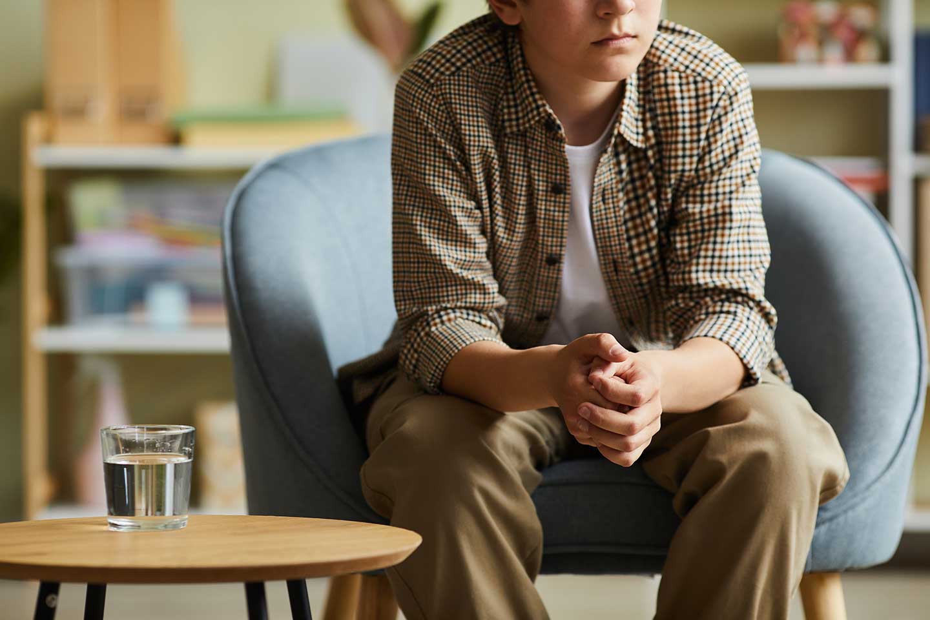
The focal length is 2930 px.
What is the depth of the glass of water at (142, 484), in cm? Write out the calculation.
Edges: (145, 424), (145, 530)
True size: about 10.5 cm
Size in the image = 530 - 424 = 106 px
Distance = focal length * true size / size in the image = 2930 * 10.5 / 106 = 290.2 cm
